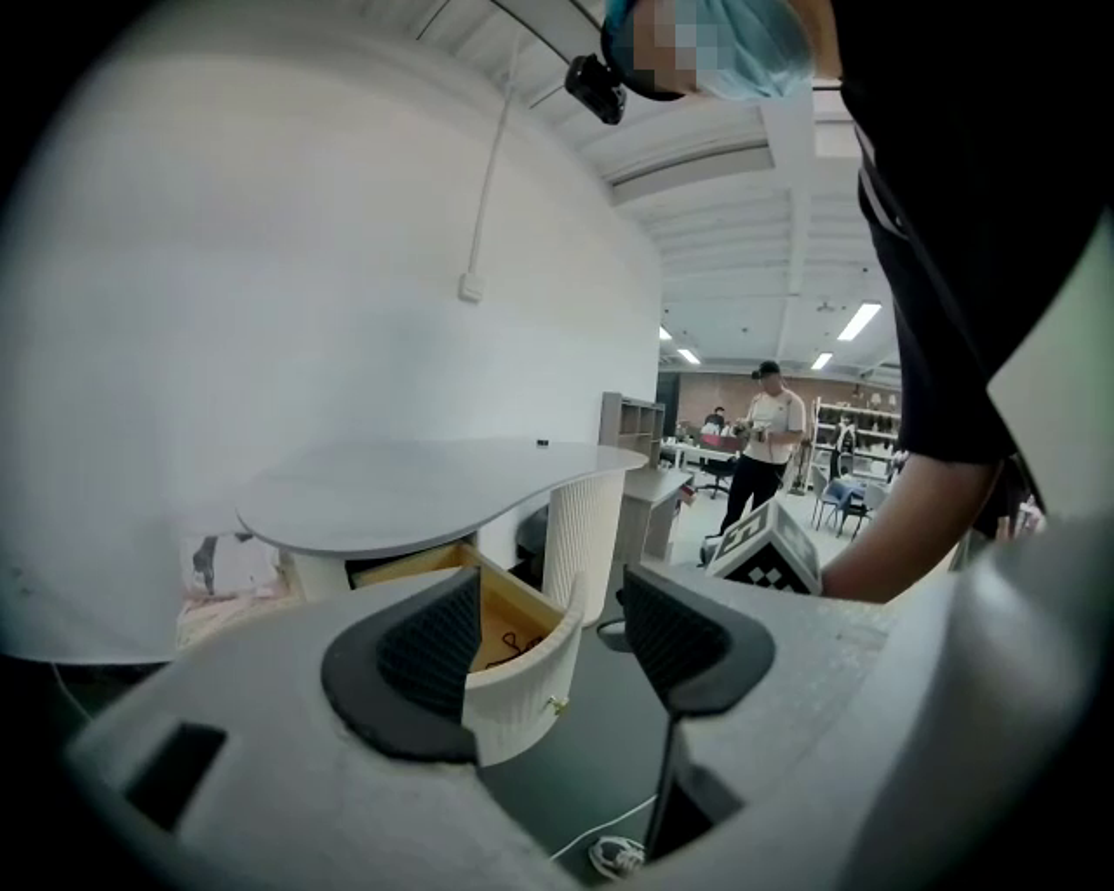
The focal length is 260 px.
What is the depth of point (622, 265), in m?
1.673
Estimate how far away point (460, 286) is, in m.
0.841
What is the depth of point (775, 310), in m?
2.732
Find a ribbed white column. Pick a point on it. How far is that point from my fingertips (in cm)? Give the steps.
Where the fingertips would meet: at (575, 562), depth ≈ 11.0 cm
Ribbed white column: at (585, 505), depth ≈ 90.4 cm
Ahead = object depth - fingertip depth = 90.4 - 11.0 = 79.4 cm
Right of the fingertips ≈ 9.2 cm
Down from the fingertips ≈ 17.1 cm
Total distance = sqrt(ahead^2 + right^2 + down^2) = sqrt(79.4^2 + 9.2^2 + 17.1^2) = 81.7 cm
